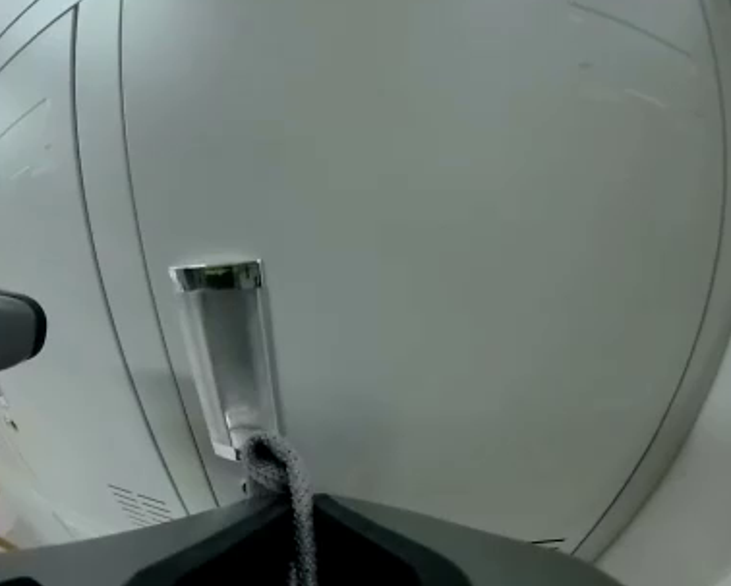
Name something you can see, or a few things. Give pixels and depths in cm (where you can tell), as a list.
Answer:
- locker door [470,122]: 9.3 cm
- cloth [302,542]

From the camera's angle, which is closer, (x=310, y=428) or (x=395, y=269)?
(x=395, y=269)

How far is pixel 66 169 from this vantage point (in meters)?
0.093

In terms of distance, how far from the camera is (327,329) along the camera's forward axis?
0.371 ft

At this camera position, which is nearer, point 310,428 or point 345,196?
point 345,196

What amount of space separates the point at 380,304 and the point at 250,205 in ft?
0.197

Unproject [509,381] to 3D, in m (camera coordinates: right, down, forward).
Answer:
(0.062, 0.036, 0.117)

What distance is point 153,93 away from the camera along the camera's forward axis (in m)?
0.088

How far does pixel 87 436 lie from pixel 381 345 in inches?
8.79

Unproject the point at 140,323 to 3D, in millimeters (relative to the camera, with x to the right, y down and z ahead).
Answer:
(-107, 11, 114)

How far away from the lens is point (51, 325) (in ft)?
0.376

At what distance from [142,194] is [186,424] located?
0.392 ft

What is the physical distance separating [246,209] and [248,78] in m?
0.048

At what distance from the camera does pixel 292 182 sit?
0.325ft

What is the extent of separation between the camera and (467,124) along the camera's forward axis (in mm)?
93

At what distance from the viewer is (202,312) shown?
0.112 metres

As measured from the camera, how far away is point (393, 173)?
0.098m

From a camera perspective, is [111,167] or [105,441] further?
[105,441]
